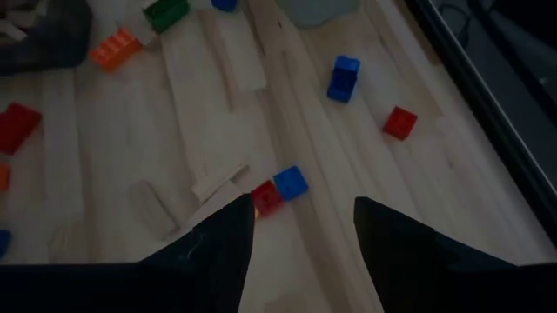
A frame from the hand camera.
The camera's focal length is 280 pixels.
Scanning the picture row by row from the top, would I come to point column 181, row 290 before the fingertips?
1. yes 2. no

2

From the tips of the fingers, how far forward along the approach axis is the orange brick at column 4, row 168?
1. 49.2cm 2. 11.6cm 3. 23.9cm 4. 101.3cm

3

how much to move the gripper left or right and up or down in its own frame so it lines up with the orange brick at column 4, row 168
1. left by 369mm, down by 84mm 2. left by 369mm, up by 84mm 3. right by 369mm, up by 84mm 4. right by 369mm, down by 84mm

1

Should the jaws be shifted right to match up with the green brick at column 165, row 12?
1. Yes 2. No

2

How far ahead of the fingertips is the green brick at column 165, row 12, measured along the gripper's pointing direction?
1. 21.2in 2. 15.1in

2

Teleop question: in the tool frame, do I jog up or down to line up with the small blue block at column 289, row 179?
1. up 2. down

2

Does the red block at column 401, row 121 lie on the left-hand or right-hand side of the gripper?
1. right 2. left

1

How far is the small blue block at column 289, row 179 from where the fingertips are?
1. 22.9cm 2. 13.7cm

1

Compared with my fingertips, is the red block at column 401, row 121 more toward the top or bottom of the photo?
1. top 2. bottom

1

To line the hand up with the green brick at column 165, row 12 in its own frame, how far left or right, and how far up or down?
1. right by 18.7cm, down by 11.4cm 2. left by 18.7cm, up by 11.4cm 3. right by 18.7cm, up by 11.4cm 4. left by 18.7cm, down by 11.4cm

2

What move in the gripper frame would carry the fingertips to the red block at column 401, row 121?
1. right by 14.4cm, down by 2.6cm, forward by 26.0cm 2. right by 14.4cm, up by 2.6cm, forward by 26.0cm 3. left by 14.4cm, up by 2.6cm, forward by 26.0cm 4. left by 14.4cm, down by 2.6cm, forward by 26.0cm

1

